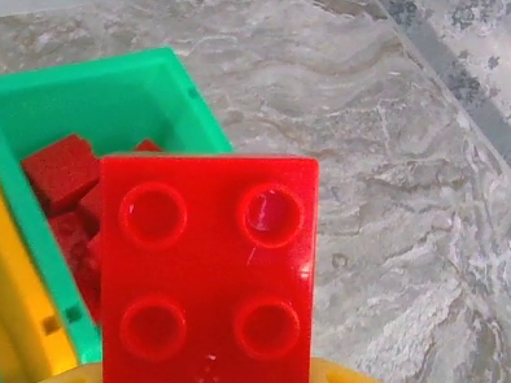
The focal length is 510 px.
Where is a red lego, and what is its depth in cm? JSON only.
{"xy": [209, 236], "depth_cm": 7.4}
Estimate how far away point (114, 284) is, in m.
0.07
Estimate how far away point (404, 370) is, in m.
0.34
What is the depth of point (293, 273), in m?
0.07
